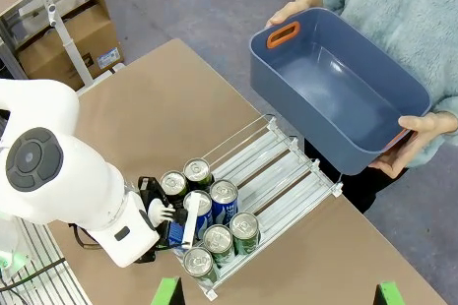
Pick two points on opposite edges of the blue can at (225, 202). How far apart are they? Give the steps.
Physical span ≈ 4.8 cm
Edges: (212, 202), (237, 202)
Apparent span = 237 - 212 = 25 px
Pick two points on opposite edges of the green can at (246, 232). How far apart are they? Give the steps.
Physical span ≈ 4.5 cm
Edges: (233, 236), (258, 229)
Apparent span = √((258 - 233)² + (236 - 229)²) = 26 px
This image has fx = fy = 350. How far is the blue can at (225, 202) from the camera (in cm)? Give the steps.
Distance = focal length · physical span / apparent span = 350 · 4.8 / 25 = 67.2 cm
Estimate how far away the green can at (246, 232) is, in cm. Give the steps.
Distance = focal length · physical span / apparent span = 350 · 4.5 / 26 = 60.6 cm
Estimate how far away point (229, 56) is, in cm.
208.7
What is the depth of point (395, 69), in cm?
59.3
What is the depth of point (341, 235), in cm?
76.5
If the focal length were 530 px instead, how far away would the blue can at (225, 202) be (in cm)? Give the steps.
Distance = focal length · physical span / apparent span = 530 · 4.8 / 25 = 101.8 cm
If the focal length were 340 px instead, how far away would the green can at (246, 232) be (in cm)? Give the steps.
Distance = focal length · physical span / apparent span = 340 · 4.5 / 26 = 58.8 cm
